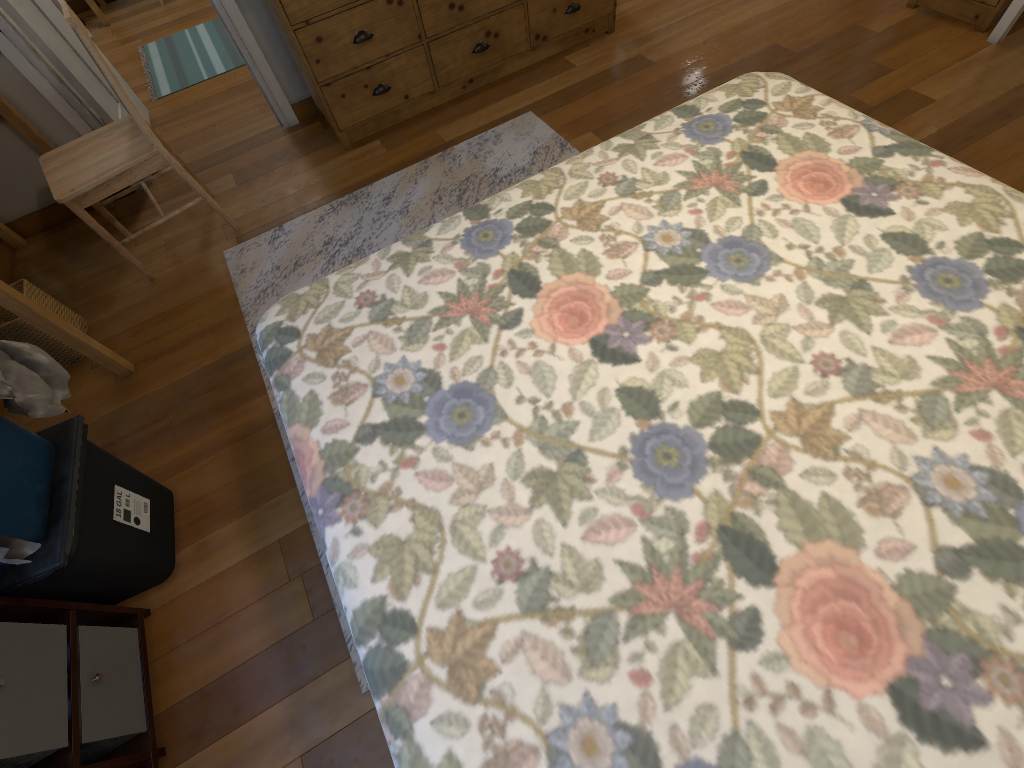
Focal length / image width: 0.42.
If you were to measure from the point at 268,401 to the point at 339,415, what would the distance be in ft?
3.462

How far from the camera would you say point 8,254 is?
2.335m

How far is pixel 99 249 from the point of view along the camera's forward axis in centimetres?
231.1

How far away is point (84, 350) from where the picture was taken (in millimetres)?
1692

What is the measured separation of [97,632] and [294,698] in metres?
0.536

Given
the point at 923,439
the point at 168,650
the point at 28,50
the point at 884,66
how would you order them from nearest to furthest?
the point at 923,439
the point at 168,650
the point at 28,50
the point at 884,66

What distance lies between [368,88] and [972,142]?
8.955ft

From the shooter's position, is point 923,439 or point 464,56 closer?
point 923,439

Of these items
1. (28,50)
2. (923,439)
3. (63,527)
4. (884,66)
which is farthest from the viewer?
(884,66)

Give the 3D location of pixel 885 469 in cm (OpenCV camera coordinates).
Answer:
(54.9, 12.6, 67.1)

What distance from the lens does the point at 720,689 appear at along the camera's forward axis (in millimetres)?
567

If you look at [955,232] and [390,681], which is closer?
[390,681]

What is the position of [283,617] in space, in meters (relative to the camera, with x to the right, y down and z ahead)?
(-0.660, 0.675, 1.318)

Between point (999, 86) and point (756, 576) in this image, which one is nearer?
point (756, 576)

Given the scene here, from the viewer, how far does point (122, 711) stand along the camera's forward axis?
3.741ft

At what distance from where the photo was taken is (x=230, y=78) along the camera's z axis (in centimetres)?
308.6

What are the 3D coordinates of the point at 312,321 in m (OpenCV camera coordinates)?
(-0.420, -0.132, 0.960)

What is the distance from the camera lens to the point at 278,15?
202.7cm

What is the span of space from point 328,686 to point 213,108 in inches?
132.91

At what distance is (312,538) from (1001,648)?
1505 millimetres

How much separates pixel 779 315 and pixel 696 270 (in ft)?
0.568

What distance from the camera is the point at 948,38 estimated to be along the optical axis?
7.536 ft

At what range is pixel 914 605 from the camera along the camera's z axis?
1.917 ft
